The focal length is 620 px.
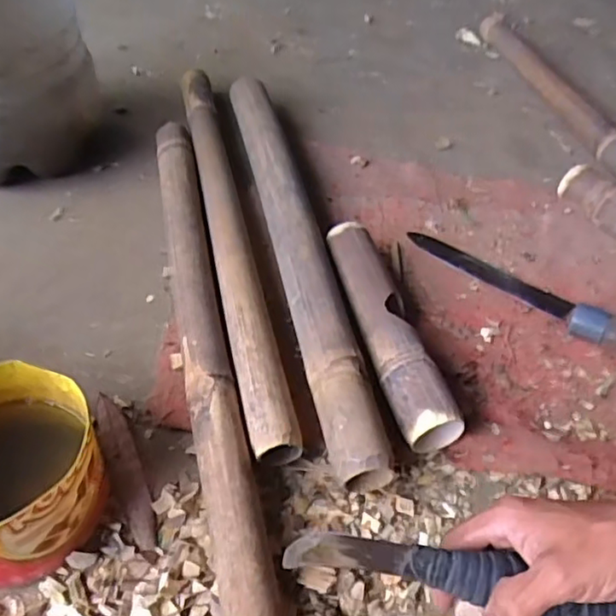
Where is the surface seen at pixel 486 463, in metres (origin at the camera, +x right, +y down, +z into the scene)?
(0.165, 0.144, 0.569)

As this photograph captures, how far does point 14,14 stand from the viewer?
0.655 metres

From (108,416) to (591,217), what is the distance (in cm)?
61.6

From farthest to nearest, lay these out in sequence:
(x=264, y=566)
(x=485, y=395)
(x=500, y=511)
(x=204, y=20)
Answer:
1. (x=204, y=20)
2. (x=485, y=395)
3. (x=264, y=566)
4. (x=500, y=511)

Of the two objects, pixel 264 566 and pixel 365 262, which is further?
pixel 365 262

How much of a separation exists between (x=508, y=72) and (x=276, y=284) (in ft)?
2.109

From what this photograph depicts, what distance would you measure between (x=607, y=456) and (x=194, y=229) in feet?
1.579

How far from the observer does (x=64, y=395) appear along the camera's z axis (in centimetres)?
52.8

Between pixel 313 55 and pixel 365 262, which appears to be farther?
pixel 313 55

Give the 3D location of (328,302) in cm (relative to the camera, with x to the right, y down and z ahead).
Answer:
(2.1, -0.6, 61.6)

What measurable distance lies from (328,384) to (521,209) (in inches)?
16.34

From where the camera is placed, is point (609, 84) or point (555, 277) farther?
point (609, 84)

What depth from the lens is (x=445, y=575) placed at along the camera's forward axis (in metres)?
0.347

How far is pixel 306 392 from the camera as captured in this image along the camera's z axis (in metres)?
0.600

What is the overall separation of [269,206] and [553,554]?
0.516 metres

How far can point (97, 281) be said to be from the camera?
700 mm

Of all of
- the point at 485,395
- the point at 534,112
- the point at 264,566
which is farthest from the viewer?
the point at 534,112

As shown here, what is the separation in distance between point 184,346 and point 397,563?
1.046 ft

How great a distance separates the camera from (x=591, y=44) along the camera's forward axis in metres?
1.085

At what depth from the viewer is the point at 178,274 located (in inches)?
25.59

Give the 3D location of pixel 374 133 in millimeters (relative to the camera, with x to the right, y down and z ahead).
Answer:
(97, -255, 900)

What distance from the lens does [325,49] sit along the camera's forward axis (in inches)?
43.33

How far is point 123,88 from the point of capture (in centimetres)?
101.9
